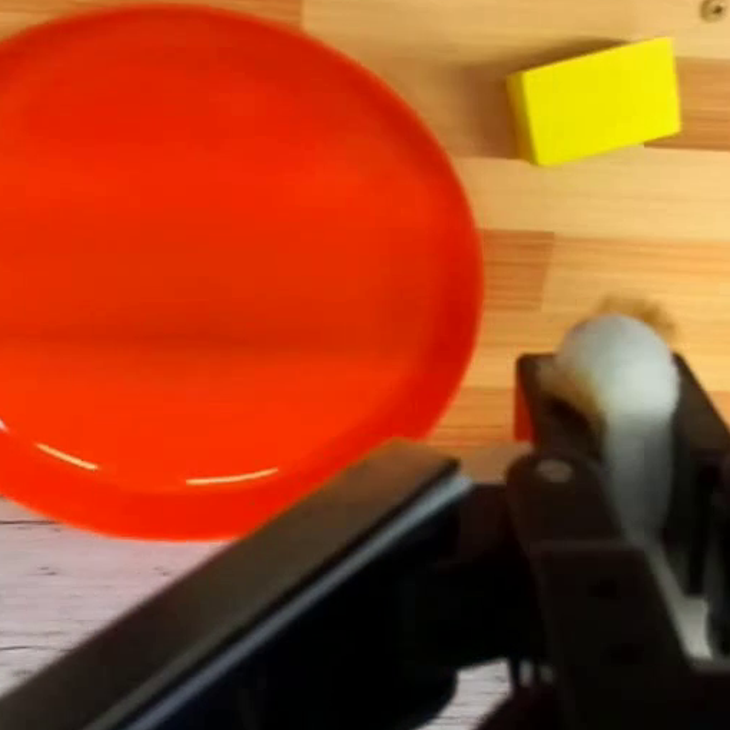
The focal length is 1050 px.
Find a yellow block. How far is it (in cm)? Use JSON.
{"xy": [593, 100], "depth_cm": 28.1}
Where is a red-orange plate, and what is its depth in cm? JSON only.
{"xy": [173, 255], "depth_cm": 32.4}
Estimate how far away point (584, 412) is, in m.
0.153
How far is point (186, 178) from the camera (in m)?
0.311
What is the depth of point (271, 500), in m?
0.355
